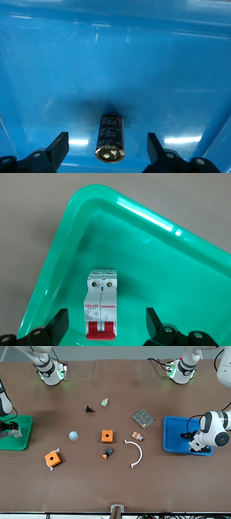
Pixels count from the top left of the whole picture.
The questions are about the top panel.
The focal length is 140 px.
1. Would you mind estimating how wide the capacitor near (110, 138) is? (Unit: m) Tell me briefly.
The true width of the capacitor near (110, 138) is 0.028 metres.
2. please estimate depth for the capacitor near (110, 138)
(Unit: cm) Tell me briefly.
In camera coordinates, the capacitor near (110, 138) has a depth of 13.8 centimetres.
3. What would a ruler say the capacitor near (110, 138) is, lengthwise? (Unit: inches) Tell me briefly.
Measured along its longest side, the capacitor near (110, 138) is about 2.1 inches.
